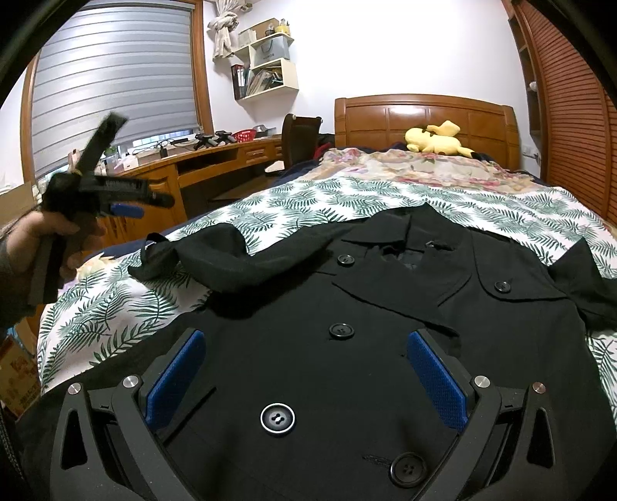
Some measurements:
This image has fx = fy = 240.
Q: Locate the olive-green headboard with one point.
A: I can't see the olive-green headboard here.
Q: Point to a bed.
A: (308, 200)
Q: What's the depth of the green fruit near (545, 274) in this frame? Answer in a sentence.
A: This photo doesn't show any green fruit.
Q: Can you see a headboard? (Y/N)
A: Y
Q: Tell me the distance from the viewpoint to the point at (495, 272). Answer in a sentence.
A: It's roughly 25.5 cm from the lens.
